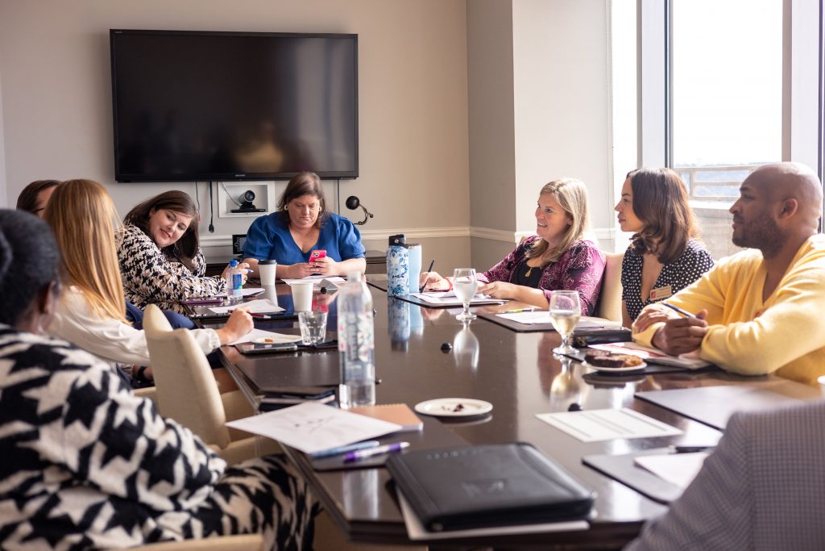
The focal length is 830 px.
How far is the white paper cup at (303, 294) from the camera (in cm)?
265.2
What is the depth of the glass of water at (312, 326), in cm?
217.6
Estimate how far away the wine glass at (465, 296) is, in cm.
252.0
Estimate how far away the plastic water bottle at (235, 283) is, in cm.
323.6
